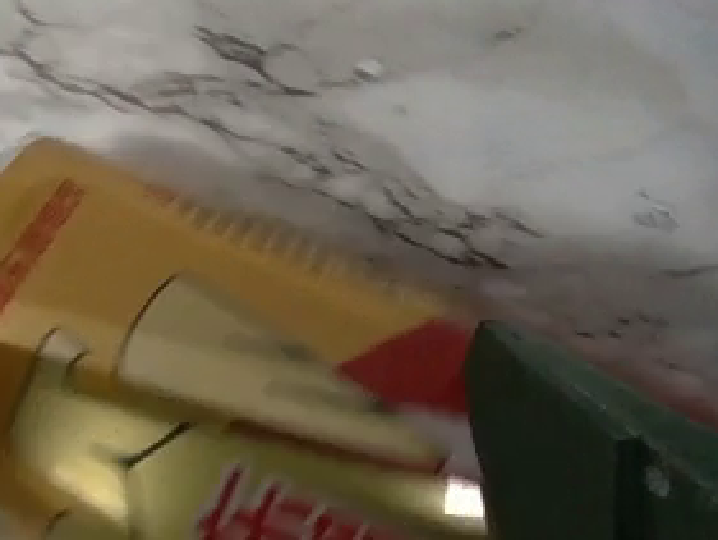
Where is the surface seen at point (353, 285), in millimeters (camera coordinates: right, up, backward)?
(-1, -2, -165)

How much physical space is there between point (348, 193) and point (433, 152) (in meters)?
0.017

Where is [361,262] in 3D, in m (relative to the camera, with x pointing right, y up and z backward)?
(0.000, 0.002, -0.212)

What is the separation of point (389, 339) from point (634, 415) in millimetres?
51

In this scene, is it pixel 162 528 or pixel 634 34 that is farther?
pixel 634 34

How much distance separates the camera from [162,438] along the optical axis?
149 mm

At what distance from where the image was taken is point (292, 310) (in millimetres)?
156

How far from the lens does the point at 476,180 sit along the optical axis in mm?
209

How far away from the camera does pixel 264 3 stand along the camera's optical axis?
204 mm

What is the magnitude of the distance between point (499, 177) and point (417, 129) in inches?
0.68

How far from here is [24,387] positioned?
0.489ft

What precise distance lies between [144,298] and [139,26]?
0.073 metres

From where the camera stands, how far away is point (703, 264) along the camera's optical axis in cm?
21.1

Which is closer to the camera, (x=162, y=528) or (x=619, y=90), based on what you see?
(x=162, y=528)

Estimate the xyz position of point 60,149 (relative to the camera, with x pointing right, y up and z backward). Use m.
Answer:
(-0.047, 0.019, -0.168)

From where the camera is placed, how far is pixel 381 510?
148 mm

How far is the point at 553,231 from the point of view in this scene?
210mm

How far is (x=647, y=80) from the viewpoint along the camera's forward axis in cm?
20.6

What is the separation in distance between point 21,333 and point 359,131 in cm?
8.2

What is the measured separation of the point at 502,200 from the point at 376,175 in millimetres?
23
